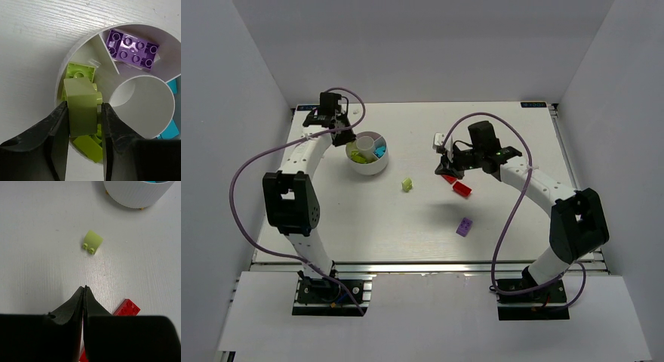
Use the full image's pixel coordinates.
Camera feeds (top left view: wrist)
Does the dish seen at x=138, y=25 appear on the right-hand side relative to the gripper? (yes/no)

yes

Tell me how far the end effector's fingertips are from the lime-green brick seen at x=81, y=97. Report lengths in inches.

0.6

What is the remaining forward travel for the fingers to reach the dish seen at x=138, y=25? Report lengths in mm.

78

